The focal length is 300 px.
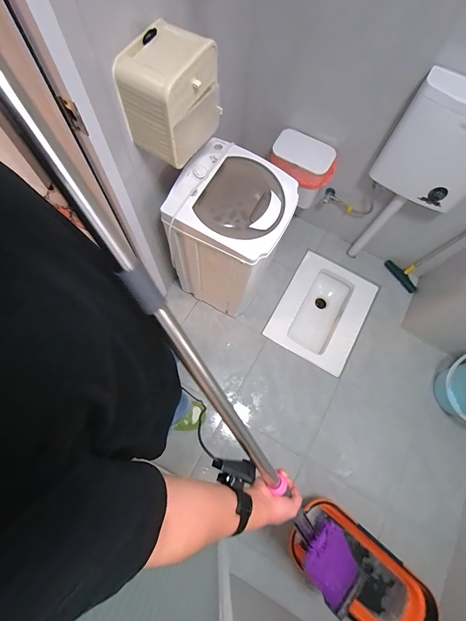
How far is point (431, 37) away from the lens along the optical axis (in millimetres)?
876

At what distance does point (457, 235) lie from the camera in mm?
1354

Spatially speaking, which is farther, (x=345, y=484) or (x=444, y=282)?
(x=444, y=282)

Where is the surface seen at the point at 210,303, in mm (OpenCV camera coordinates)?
(-113, -33, 1505)

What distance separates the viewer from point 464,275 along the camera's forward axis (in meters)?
1.394

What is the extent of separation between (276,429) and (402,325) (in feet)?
2.714

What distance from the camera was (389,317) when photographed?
1.582m

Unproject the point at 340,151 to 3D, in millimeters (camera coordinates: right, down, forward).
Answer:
(453, -675, 1275)

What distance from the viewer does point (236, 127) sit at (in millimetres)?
1367

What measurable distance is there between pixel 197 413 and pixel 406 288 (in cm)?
121.9

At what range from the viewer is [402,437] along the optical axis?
1.324m

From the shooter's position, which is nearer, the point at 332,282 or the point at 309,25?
the point at 309,25

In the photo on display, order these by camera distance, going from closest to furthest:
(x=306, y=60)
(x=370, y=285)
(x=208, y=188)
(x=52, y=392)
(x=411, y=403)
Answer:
(x=52, y=392)
(x=208, y=188)
(x=306, y=60)
(x=411, y=403)
(x=370, y=285)

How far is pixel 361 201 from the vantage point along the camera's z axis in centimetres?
136.7

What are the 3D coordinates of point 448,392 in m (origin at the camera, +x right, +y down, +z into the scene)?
(0.926, 0.352, 1.294)

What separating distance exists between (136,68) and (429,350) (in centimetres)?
158.1

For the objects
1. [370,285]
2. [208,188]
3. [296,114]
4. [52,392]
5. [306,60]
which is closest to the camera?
[52,392]

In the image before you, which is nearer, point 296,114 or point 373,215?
point 296,114

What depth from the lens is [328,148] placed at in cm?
127.1

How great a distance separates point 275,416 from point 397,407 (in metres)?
0.566

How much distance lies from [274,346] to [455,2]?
1261 millimetres

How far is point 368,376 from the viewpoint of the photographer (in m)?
1.520

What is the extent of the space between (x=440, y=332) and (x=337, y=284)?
1.767 ft
